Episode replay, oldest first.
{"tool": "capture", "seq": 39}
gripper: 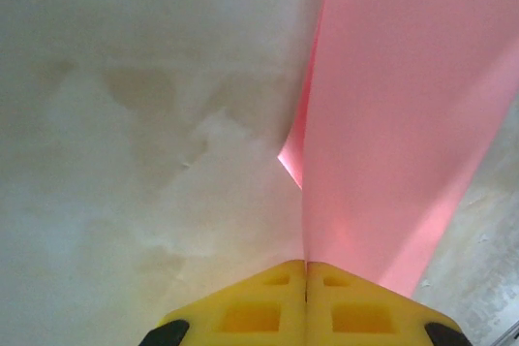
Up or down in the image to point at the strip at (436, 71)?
up
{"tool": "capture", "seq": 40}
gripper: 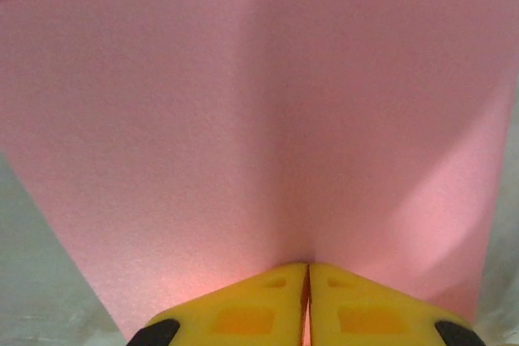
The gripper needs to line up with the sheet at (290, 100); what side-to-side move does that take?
left 0.3 cm
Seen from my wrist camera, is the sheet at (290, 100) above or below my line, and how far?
up 4.8 cm
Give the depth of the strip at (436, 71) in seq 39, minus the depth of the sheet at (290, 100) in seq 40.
3.0 cm
